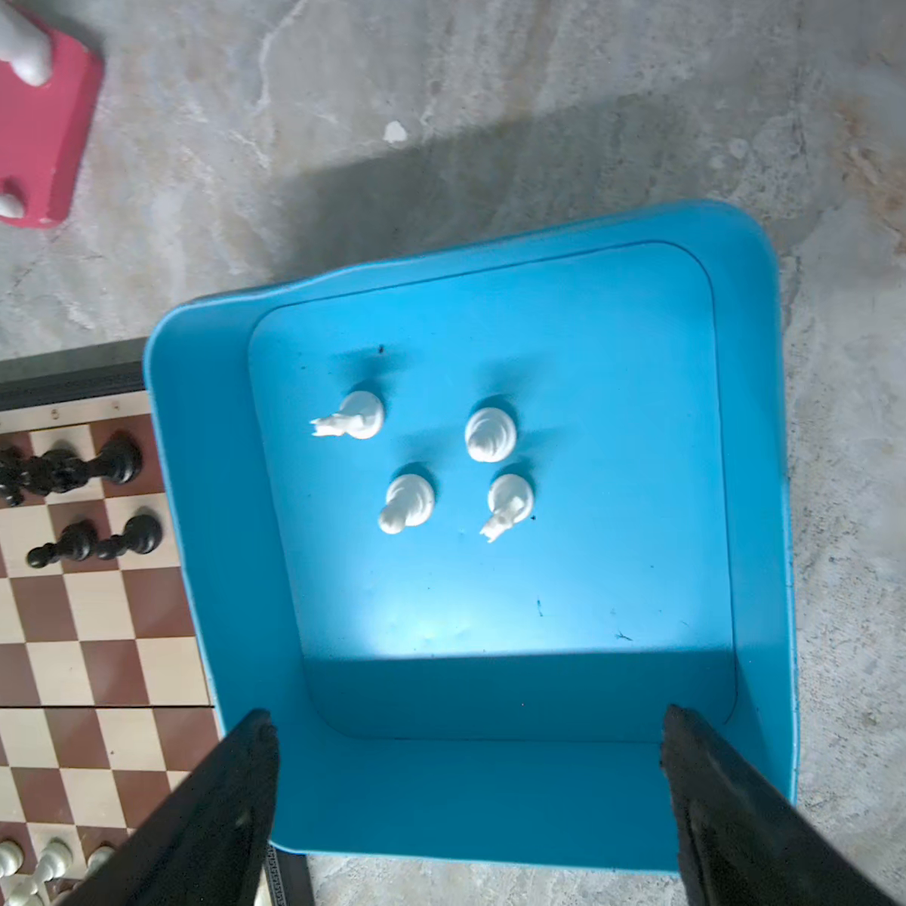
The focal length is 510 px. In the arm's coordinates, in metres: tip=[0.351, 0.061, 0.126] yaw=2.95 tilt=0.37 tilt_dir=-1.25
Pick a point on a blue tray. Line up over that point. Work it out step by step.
Blue tray: pixel (464, 674)
Going straight down, the gripper lands at: (515, 538)
Offset right in the image ≈ -0.021 m
Offset up in the image ≈ -0.058 m
Image right, in the arm's axes = (cos(yaw), sin(yaw)) = (cos(2.95), sin(2.95)) = (-0.982, 0.190)
Image up, in the arm's axes = (-sin(yaw), cos(yaw)) = (-0.190, -0.982)
Move = offset right · image right + offset up · image up = -0.021 · (-0.982, 0.190) + (-0.058) · (-0.190, -0.982) = (0.032, 0.053) m
New position = tip + move = (0.351, 0.061) + (0.032, 0.053) = (0.383, 0.114) m
Distance to move = √(0.032² + 0.053²) = 0.062 m
Lined up to begin with (within 0.02 m)? 0.062 ≥ 0.02, so no
